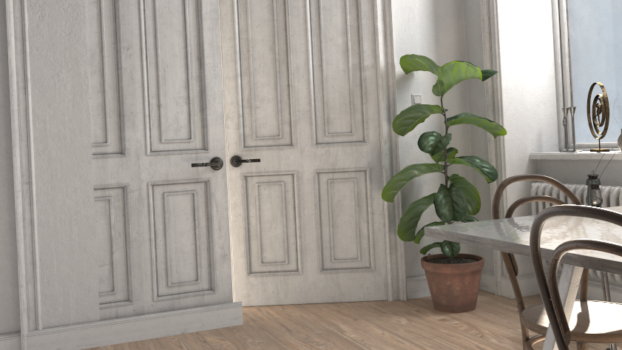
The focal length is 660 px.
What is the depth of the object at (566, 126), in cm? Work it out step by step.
Endpoints: (569, 106), (569, 150)
True span ≈ 27.8 cm
Apparent span = 150 - 106 = 44 px
Distance = focal length * true span / apparent span = 660 * 27.8 / 44 = 417.0 cm
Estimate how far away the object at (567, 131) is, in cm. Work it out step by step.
Endpoints: (569, 106), (568, 150)
True span ≈ 28.8 cm
Apparent span = sqrt((569 - 568)^2 + (150 - 106)^2) = 44 px
Distance = focal length * true span / apparent span = 660 * 28.8 / 44 = 432.0 cm
